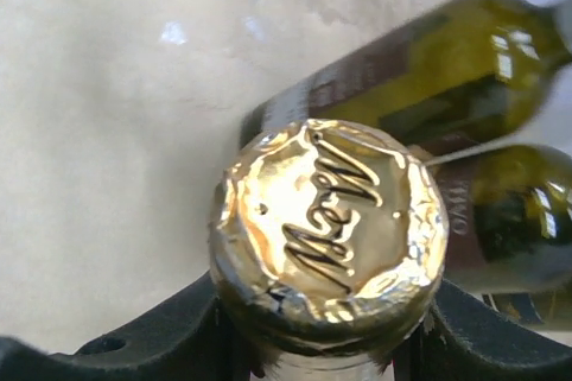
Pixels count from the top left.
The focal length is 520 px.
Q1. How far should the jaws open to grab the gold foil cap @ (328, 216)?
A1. 0.037 m

